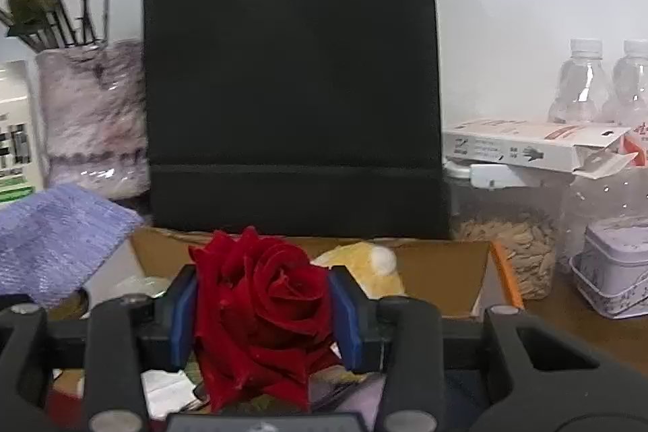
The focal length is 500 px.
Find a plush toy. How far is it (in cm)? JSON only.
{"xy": [366, 261], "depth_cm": 27.7}
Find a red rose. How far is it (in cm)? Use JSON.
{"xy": [262, 297], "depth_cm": 12.4}
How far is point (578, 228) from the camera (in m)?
0.391
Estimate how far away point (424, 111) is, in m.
0.361
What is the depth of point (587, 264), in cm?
37.4
